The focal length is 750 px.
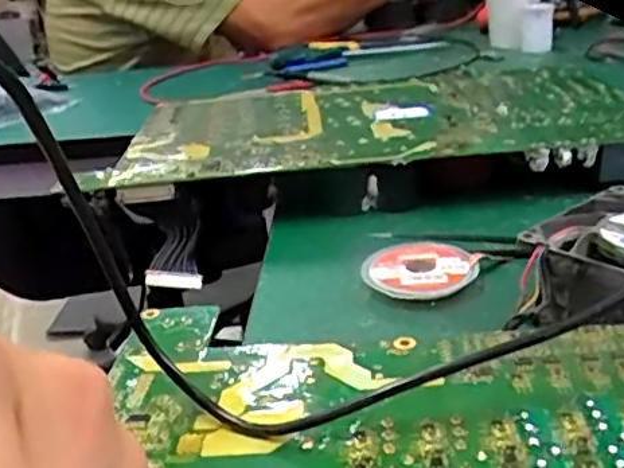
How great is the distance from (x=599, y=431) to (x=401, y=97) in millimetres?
381

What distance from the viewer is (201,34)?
1055mm

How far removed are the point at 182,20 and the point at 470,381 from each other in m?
0.926

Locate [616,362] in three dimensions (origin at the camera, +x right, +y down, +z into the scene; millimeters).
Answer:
(92, 39, 223)

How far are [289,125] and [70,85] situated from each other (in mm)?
499

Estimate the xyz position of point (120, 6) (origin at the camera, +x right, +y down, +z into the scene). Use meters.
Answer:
(-0.274, -0.326, 1.079)

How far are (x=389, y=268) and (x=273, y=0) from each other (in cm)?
82.5

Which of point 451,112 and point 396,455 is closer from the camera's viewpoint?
point 396,455

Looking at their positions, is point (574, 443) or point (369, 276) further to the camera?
point (369, 276)

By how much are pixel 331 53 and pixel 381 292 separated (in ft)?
1.847

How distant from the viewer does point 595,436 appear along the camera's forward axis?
0.634ft

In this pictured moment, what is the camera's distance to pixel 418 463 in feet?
0.627

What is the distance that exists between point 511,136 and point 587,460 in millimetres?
296

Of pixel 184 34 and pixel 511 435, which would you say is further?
pixel 184 34

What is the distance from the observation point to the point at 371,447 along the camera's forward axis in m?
0.199

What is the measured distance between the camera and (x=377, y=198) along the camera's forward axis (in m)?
0.445

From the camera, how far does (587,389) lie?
0.212 m

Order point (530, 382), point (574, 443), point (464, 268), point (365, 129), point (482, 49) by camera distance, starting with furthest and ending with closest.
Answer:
point (482, 49) > point (365, 129) > point (464, 268) > point (530, 382) > point (574, 443)

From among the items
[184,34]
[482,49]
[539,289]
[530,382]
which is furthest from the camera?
[184,34]

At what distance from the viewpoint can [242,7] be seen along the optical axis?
1096mm

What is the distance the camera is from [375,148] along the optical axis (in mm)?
451

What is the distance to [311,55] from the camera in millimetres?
853

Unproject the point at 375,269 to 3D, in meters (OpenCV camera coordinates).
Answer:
(0.031, 0.017, 0.359)
